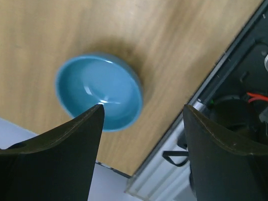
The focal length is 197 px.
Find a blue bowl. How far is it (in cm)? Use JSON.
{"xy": [100, 91], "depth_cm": 29.1}
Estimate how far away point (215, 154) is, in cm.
7.4
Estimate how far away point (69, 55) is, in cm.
27.4
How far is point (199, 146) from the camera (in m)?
0.098
